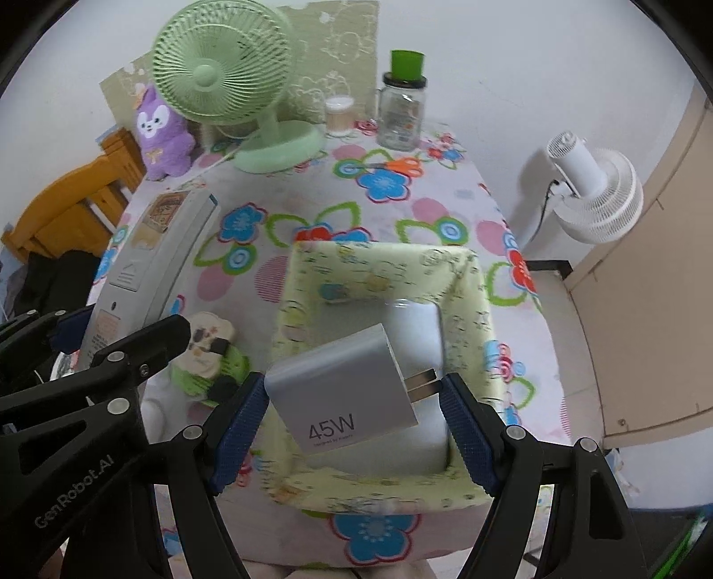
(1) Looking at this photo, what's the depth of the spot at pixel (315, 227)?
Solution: 358 millimeters
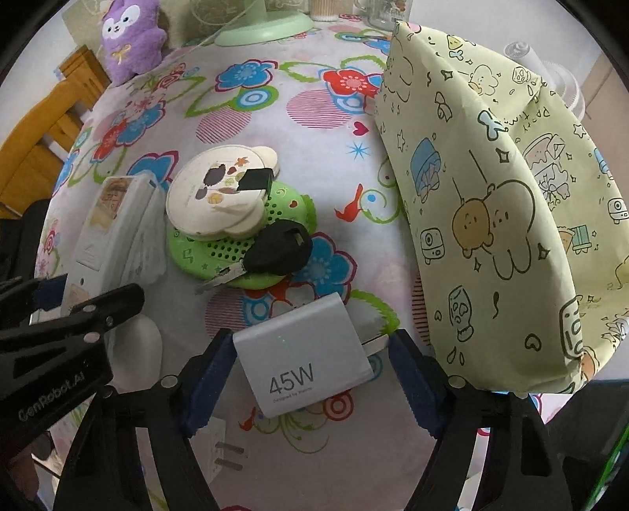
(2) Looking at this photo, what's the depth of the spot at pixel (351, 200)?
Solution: 156 millimeters
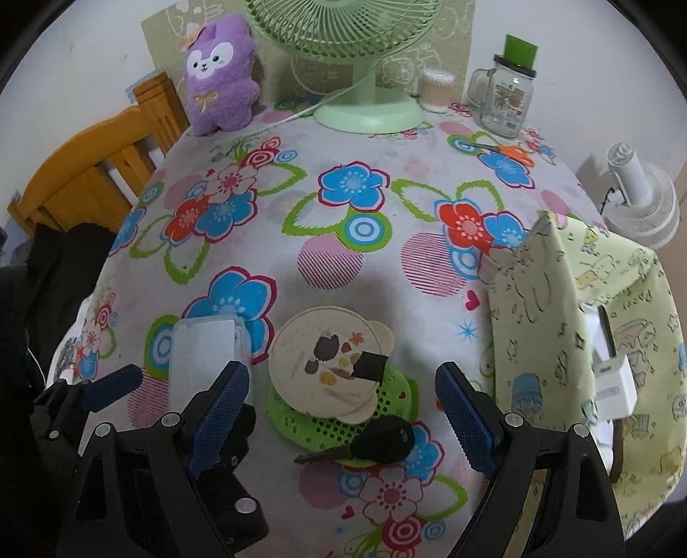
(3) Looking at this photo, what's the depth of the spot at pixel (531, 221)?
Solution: 236 millimeters
